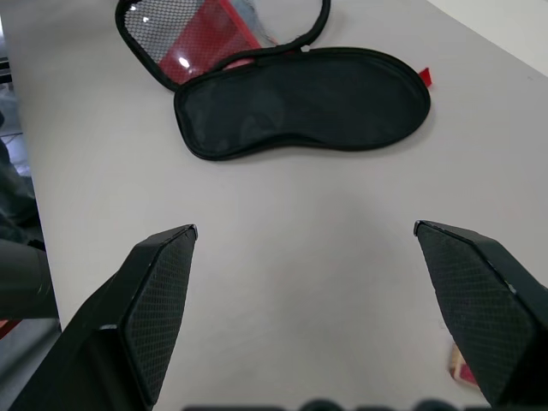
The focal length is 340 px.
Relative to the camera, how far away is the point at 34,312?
19.21 inches

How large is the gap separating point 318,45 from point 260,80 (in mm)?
121

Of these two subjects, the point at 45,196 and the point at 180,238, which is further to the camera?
the point at 45,196

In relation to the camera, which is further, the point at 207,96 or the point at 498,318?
the point at 207,96

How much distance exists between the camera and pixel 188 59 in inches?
14.10

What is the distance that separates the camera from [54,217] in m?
0.272

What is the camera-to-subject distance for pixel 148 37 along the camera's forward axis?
0.349m

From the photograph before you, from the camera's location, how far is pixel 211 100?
0.337 meters

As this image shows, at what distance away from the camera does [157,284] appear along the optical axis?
0.072 meters

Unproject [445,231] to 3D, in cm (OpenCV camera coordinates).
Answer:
(4.7, 0.7, 8.8)

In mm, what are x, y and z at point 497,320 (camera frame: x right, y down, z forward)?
(46, 23, 67)

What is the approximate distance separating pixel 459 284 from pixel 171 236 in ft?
0.235

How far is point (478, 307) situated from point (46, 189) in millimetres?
322

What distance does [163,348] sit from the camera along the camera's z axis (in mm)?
74

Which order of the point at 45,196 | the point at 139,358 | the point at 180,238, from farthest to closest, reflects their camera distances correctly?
the point at 45,196
the point at 180,238
the point at 139,358

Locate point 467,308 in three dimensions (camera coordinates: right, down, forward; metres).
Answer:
(0.046, 0.024, 0.077)

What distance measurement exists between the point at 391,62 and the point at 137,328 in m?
0.394

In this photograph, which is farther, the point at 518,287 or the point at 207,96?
the point at 207,96

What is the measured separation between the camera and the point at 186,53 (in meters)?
0.358

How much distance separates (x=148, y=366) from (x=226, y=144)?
0.255 metres

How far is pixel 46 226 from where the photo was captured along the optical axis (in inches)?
10.44

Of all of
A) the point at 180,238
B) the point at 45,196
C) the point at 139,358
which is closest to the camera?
the point at 139,358

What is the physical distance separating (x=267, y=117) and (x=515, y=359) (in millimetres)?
291
